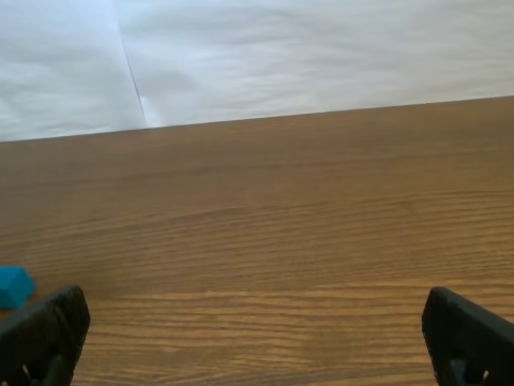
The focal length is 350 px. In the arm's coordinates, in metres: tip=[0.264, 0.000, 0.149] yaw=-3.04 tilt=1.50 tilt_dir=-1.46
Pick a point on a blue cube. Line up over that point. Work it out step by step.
Blue cube: at (9, 285)
Where the gripper would land: below the picture
Error right in the picture ≈ -0.239 m
Error up in the picture ≈ 0.149 m
Picture right, in the arm's axes = (cos(yaw), sin(yaw)) = (cos(-3.04), sin(-3.04)) = (-0.995, -0.101)
Picture up, in the arm's axes = (-sin(yaw), cos(yaw)) = (0.101, -0.995)
Move = error right · picture right + error up · picture up = -0.239 · (-0.995, -0.101) + 0.149 · (0.101, -0.995) = (0.253, -0.124) m
Goal = tip + move = (0.264, 0.000) + (0.253, -0.124) = (0.517, -0.124) m
Distance to move = √(0.253² + (-0.124)²) = 0.282 m
Already lined up (within 0.02 m)? 0.282 ≥ 0.02, so no
